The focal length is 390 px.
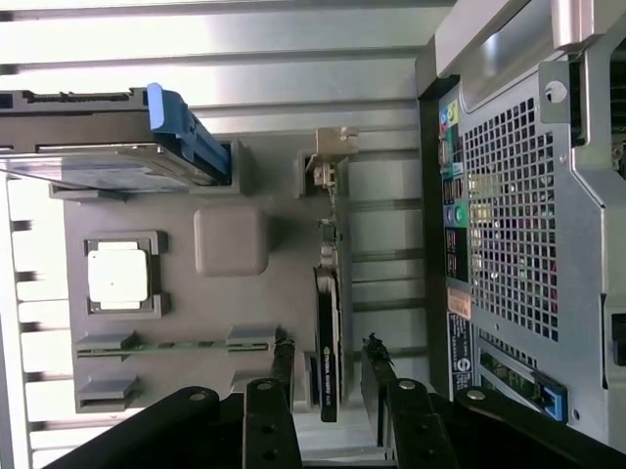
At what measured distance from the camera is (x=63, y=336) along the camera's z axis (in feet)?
0.99

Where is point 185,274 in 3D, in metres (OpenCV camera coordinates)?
(-0.097, 0.027, 0.295)

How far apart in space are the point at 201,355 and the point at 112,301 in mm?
77

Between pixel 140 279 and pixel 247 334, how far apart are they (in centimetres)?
8.8

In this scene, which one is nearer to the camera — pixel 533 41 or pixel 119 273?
pixel 533 41

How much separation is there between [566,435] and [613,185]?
0.11 meters

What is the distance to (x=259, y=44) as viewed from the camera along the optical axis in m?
0.30

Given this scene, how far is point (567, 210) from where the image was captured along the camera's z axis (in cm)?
15.5

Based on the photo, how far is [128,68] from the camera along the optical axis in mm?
297

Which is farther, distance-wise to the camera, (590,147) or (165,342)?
(165,342)

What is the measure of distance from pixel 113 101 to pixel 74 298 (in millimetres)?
206

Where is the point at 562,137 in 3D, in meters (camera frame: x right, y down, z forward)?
(0.102, -0.042, 0.155)

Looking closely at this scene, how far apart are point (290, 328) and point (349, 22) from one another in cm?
24.3

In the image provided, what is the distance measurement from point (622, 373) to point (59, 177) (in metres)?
0.27

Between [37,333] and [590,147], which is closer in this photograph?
[590,147]

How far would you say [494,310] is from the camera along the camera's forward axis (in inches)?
8.83

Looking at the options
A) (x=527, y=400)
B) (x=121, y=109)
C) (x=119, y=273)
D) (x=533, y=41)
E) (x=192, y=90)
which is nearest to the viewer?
(x=121, y=109)

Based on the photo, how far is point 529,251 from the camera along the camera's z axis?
0.19 meters

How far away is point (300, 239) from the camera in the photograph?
299 millimetres

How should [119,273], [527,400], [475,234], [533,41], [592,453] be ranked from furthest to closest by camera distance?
[119,273], [475,234], [527,400], [533,41], [592,453]

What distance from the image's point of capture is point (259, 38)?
0.30m

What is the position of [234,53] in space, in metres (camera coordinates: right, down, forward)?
(-0.061, -0.145, 0.298)

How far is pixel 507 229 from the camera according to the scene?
202mm
